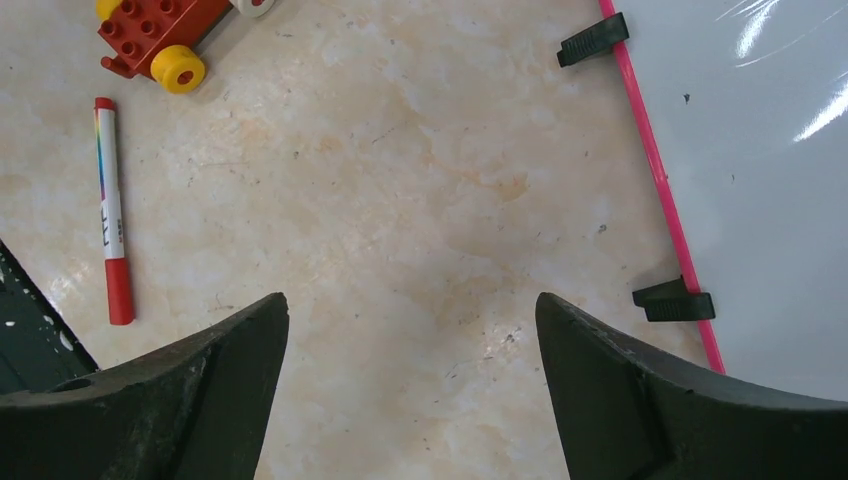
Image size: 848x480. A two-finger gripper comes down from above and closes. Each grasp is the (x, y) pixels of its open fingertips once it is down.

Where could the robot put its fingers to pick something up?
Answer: [[93, 214], [136, 210]]

